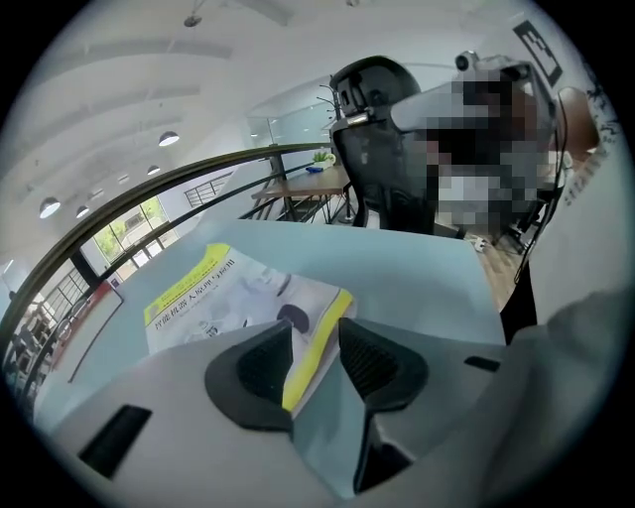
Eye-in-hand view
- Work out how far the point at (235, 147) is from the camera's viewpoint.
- ~3.377 m
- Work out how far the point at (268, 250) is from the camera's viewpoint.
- ~0.280 m
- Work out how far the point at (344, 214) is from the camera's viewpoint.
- ~2.022 m
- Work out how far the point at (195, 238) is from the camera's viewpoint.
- ~0.425 m
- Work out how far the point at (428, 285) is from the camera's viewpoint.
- ~0.154 m
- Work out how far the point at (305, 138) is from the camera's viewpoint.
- ~3.914 m
